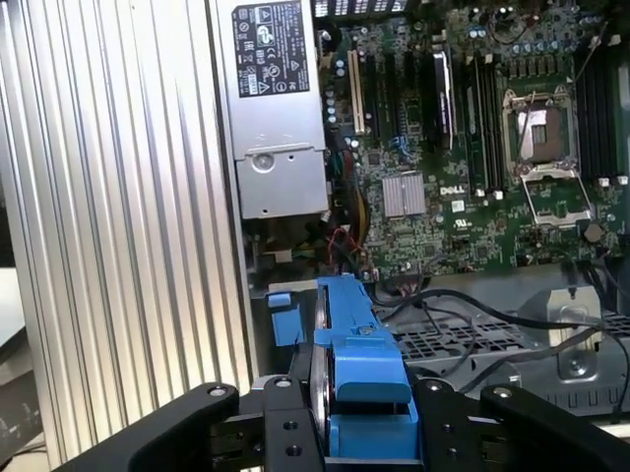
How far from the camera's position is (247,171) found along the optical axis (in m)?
0.285

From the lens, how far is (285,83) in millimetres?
280

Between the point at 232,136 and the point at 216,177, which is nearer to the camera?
the point at 232,136

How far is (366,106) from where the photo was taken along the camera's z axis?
0.424 meters

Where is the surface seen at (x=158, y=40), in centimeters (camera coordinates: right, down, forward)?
(-18.1, -23.4, 45.0)

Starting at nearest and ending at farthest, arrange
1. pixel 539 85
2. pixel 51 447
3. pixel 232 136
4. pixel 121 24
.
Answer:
pixel 232 136, pixel 539 85, pixel 121 24, pixel 51 447

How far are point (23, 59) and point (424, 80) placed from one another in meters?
0.465

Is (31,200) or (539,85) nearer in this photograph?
(539,85)

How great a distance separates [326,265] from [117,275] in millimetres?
273

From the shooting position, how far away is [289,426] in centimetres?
8.7

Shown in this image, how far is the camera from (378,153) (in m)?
0.426

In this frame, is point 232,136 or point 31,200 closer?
point 232,136

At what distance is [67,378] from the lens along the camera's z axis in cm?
47.6

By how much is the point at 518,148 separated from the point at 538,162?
0.091 feet

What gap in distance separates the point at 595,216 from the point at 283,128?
1.227ft

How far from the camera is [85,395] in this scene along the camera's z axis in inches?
18.75

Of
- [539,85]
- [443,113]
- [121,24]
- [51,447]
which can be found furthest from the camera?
[51,447]

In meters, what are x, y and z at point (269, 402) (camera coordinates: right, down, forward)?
(-0.011, 0.039, 0.095)

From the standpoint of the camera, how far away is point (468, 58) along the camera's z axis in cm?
41.0

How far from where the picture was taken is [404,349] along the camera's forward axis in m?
0.396

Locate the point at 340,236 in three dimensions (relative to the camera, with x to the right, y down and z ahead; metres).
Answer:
(0.024, -0.005, 0.361)

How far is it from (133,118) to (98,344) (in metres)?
0.277

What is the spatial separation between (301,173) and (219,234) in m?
0.213
